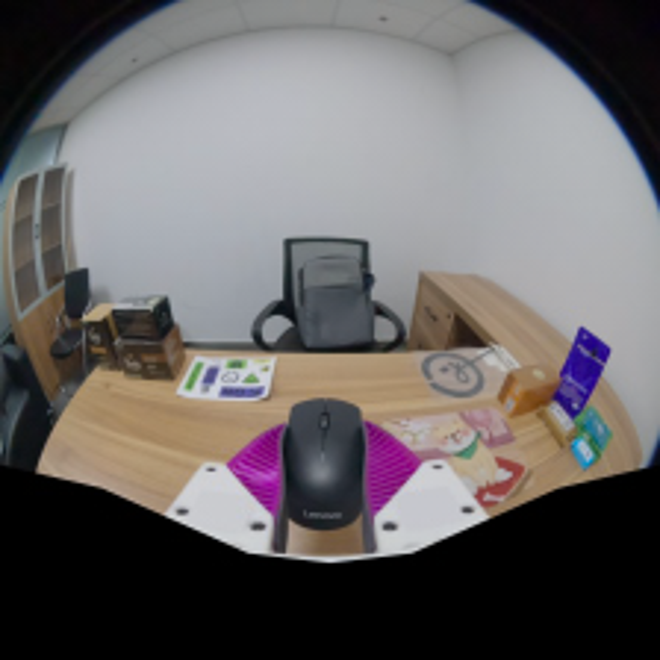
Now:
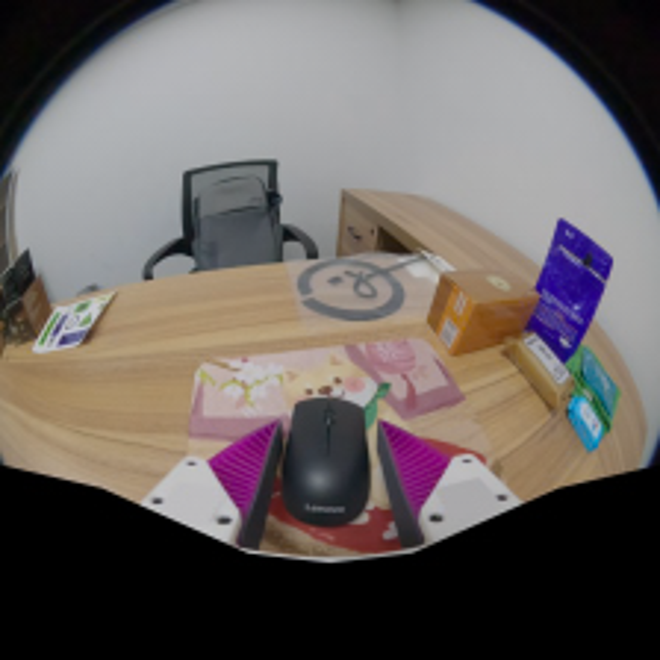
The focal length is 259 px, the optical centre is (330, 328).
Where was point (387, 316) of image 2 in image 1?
[476, 395]
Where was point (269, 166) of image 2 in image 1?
[361, 245]
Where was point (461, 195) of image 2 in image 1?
[515, 278]
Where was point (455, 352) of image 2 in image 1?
[511, 415]
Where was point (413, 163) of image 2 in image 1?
[476, 243]
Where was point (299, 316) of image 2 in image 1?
[429, 394]
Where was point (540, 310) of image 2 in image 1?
[562, 387]
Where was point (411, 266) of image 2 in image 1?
[485, 357]
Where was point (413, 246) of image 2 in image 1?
[485, 338]
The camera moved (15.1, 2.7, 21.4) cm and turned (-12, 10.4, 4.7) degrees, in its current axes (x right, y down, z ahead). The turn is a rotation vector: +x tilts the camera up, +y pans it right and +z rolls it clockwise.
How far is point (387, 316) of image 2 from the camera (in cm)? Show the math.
Match in image 1: (476, 395)
Lens distortion: too large to triangulate
Depth by eye ≈ 32.2 cm
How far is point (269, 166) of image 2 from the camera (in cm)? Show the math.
Match in image 1: (361, 245)
Lens distortion: too large to triangulate
Depth by eye ≈ 90.4 cm
